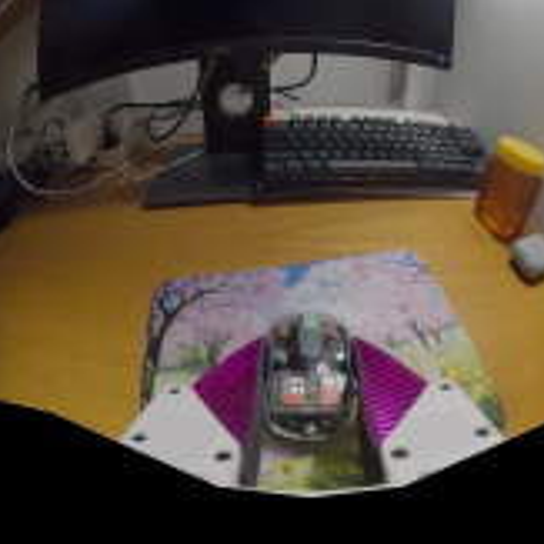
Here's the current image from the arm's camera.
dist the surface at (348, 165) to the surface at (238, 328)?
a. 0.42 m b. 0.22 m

b

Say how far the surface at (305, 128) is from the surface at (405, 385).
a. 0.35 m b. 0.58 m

a

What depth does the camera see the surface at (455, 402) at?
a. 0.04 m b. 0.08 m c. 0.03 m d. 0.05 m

b

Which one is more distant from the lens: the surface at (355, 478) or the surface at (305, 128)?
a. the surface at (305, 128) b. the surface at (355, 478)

a

